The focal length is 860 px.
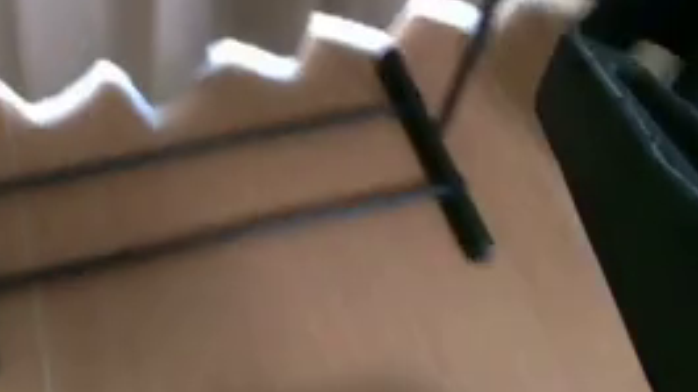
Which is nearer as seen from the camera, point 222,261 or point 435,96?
point 222,261

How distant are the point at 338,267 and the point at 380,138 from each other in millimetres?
250

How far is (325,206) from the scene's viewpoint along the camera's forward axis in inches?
54.68

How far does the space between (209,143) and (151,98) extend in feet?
0.396

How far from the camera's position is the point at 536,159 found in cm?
150.7

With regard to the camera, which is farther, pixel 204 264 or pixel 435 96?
pixel 435 96

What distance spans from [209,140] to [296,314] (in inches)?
12.53

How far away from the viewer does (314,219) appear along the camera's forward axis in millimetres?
1373

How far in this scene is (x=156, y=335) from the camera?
4.065ft

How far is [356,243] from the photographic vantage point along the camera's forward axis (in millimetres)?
1372

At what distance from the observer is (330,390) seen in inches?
49.25

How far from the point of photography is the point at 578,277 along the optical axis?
1409 mm

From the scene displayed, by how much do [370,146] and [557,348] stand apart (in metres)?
0.408

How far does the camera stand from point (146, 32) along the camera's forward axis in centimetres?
124.2

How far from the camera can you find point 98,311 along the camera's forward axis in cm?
123.7

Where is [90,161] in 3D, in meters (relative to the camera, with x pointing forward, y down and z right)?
(1.349, -0.054, -0.410)

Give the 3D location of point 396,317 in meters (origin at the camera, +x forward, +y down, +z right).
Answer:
(1.324, 0.172, 0.063)

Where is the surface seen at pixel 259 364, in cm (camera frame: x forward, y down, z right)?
(124.7, 23.4, -12.8)

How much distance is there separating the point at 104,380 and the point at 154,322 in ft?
0.358

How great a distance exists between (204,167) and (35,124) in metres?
0.291
